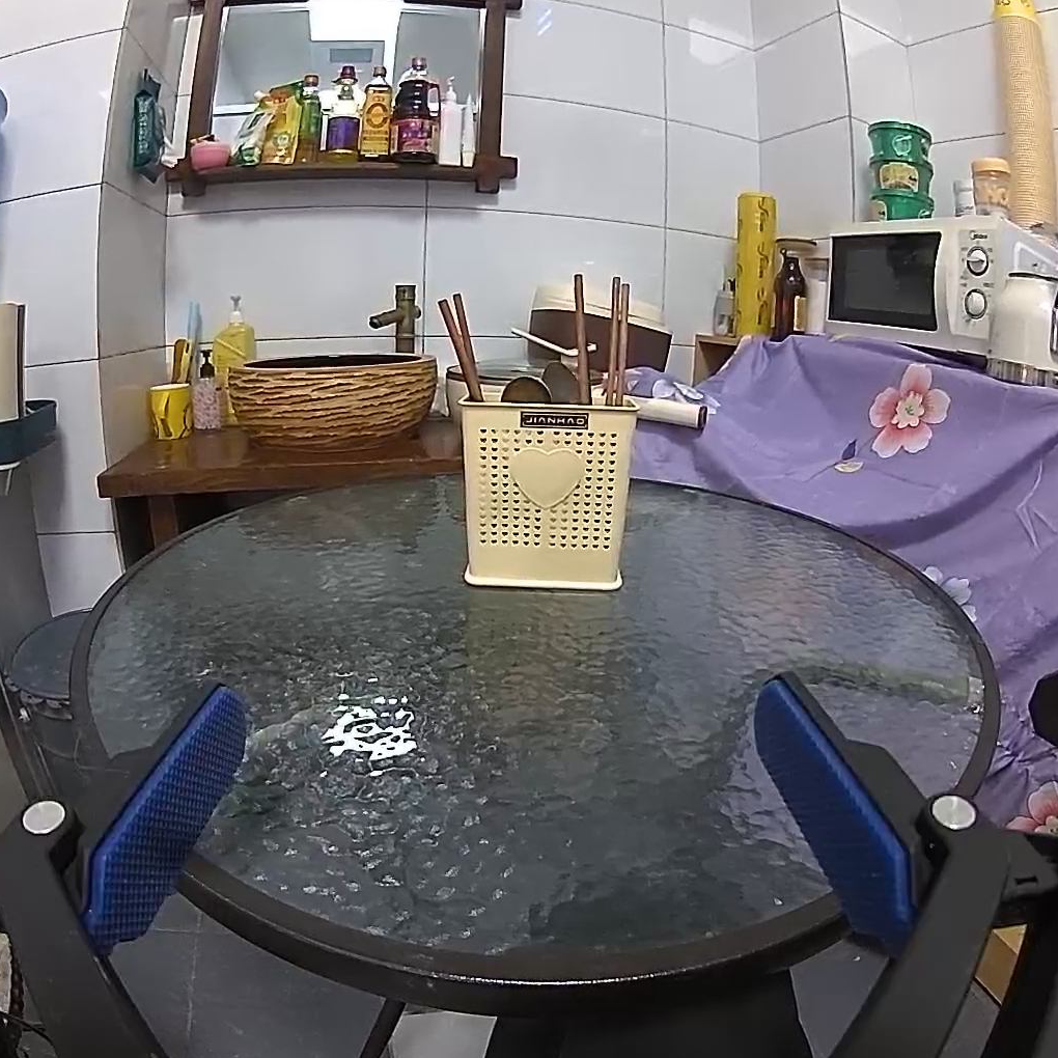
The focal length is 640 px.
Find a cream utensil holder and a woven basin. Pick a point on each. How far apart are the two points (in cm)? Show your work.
Cream utensil holder: pixel (546, 476), depth ≈ 50.8 cm
Woven basin: pixel (344, 401), depth ≈ 98.3 cm
Gap in the image plane ≈ 31.6 cm
Depth gap = 98.3 - 50.8 = 47.5 cm
Distance = √(gap in the image plane² + depth gap²) = √(31.6² + 47.5²) = 57.1 cm
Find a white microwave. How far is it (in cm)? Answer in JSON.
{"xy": [920, 284], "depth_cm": 92.7}
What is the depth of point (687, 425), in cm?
102.3
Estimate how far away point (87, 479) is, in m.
0.929
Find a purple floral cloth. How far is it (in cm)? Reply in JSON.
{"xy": [1024, 499], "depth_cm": 63.2}
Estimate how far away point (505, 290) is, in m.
1.423
